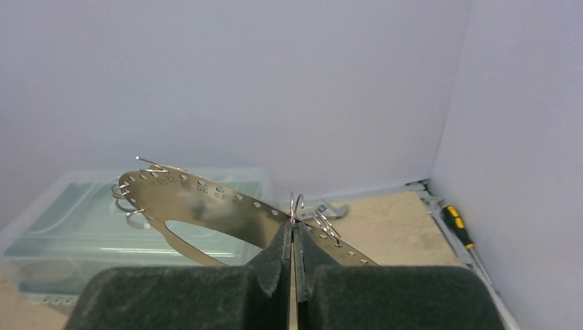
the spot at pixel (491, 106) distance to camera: 515 millimeters
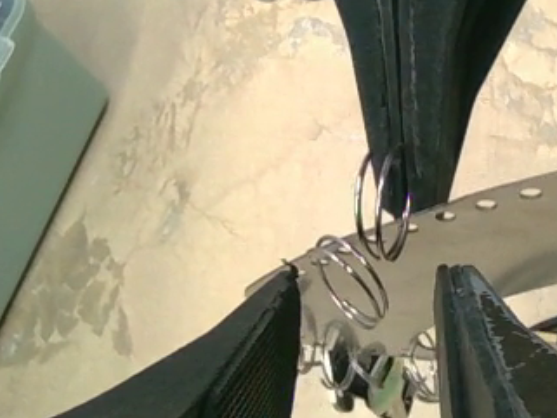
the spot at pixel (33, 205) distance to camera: 546 millimeters
